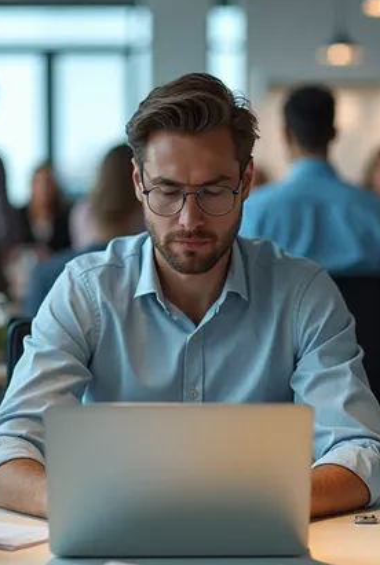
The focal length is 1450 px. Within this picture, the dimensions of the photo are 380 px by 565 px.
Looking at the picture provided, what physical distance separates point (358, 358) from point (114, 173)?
1.81 m

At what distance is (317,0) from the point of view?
1329cm

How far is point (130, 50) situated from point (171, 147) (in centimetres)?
1391

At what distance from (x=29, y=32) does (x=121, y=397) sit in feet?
45.7

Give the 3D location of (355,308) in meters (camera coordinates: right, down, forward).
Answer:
(0.45, 0.07, 3.93)

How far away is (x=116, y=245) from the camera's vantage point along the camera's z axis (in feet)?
7.95

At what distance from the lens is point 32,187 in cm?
948

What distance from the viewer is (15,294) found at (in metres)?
7.75

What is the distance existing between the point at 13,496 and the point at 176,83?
2.33 feet

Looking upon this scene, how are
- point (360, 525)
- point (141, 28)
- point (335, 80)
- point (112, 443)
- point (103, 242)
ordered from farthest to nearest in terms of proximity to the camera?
point (141, 28)
point (335, 80)
point (103, 242)
point (360, 525)
point (112, 443)

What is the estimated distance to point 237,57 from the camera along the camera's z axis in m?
15.0

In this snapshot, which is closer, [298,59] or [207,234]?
[207,234]

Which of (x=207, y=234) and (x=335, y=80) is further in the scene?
(x=335, y=80)

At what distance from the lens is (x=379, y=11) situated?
30.9 feet

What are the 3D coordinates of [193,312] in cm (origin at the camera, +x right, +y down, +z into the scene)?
(1, 5, 236)

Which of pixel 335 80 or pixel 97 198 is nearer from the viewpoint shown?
pixel 97 198

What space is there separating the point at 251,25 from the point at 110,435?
38.9 ft

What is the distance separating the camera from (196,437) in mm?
1709

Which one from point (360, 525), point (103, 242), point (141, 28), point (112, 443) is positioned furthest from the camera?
point (141, 28)

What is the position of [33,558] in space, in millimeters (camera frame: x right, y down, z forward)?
(-199, 353, 1845)

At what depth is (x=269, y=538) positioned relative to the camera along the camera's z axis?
1789 millimetres

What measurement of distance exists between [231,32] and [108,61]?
5.00 ft

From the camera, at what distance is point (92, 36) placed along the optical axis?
628 inches
